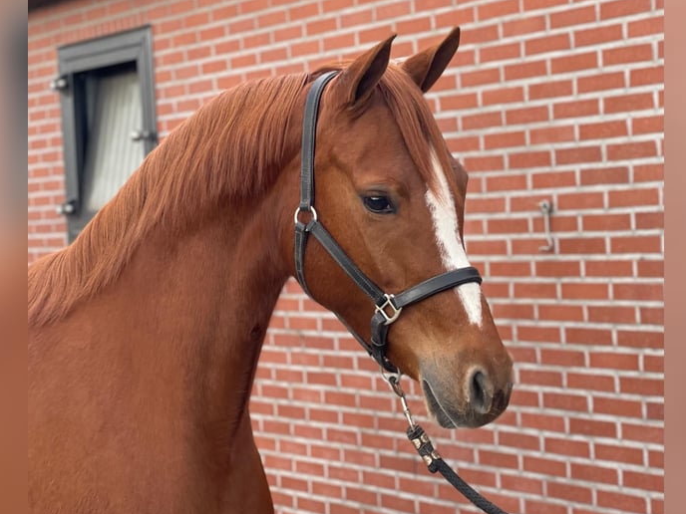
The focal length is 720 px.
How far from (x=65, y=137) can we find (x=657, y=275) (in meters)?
3.60

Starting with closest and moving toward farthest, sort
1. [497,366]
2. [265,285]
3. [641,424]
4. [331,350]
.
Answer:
[497,366], [265,285], [641,424], [331,350]

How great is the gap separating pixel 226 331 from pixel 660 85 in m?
1.74

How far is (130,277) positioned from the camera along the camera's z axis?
1.79 m

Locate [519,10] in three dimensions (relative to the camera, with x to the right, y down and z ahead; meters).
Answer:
(0.69, -0.96, 2.80)

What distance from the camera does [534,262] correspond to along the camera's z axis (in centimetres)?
282

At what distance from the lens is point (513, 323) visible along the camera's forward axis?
2894mm

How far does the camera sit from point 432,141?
5.53 feet

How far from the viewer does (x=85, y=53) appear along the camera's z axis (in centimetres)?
440

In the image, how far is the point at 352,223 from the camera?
5.42 ft

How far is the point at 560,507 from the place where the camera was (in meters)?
2.82

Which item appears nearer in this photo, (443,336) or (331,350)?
(443,336)

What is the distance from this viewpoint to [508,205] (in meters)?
2.89

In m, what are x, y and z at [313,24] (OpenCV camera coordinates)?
(-0.14, -1.10, 3.42)

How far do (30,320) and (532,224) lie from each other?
1859 millimetres

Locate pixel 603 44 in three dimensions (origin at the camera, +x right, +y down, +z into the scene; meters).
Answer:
(0.94, -0.77, 2.59)

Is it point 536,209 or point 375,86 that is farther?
point 536,209

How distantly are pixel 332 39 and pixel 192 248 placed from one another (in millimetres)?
1882

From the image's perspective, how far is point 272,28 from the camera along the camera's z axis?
11.7ft

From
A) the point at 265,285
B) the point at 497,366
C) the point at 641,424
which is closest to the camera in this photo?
the point at 497,366

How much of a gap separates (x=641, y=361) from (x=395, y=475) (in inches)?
50.3

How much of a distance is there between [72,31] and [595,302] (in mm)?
3558

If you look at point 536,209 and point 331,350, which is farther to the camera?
point 331,350
